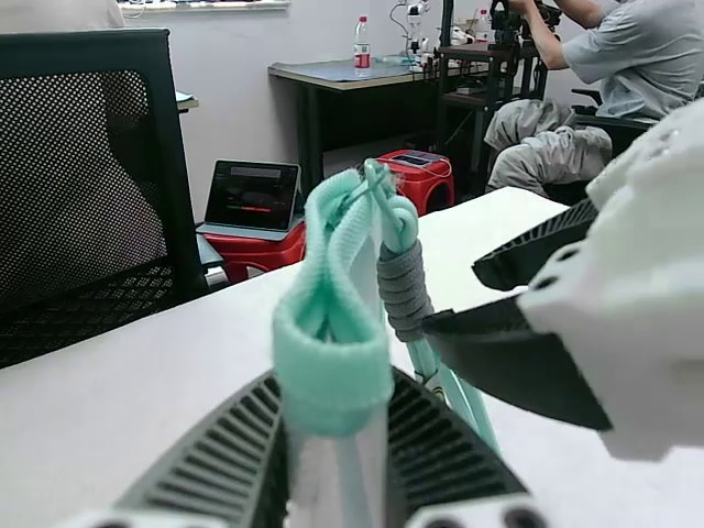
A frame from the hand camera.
Q: Depth order question: does pixel (2, 155) come after pixel (174, 474) going away from the camera? Answer yes or no.
A: Yes.
Q: Depth order question: does pixel (470, 439) come after pixel (546, 153) going away from the camera? Answer yes or no.
A: No.
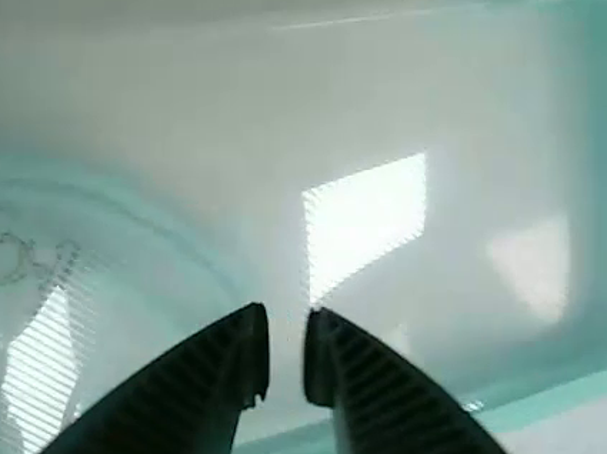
Q: Depth order question: does pixel (80, 112) come after pixel (126, 406) going away from the camera? Answer yes or no.
A: Yes.
